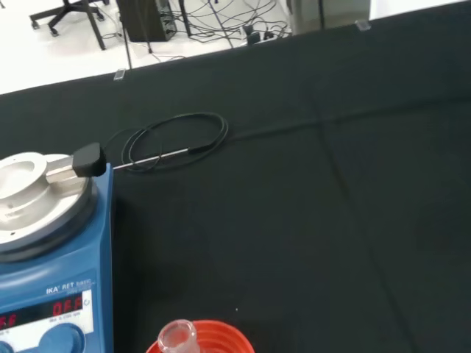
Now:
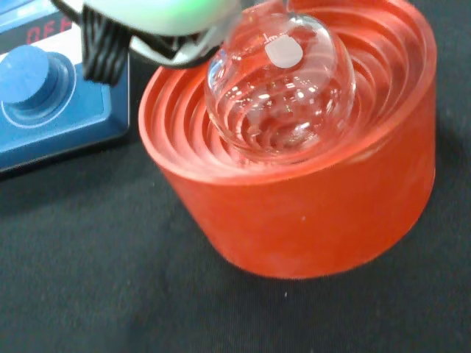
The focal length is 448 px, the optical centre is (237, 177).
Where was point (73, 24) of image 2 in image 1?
[83, 305]
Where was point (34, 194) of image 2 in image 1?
out of view
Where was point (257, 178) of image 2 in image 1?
out of view
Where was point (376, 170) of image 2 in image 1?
out of view
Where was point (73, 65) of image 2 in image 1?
[84, 334]
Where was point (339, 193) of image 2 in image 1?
out of view
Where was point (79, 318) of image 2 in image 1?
out of view
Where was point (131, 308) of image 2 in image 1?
out of view
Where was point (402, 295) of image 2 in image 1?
out of view
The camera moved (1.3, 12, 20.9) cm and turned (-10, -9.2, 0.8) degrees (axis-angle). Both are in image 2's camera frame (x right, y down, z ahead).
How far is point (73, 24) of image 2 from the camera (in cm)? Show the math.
Same point in image 1: (83, 305)
Lens distortion: small
Without the rotation = (83, 305) rotated by (10, 9.2, -0.8) degrees = (165, 222)
Parallax in y = 222 − 24 = 198 px
Pixels from centre = 222 − 177 = 45 px
Depth = (focal length × move down − pixels from centre × move ahead) / parallax = (448 × 12 − 45 × 20.9) / 198 = (5376 − 940.5) / 198 = 4435.5 / 198 = 22.4 cm
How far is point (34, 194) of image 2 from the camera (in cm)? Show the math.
Same point in image 1: out of view, so can't triangulate
Depth ≈ 22.1 cm
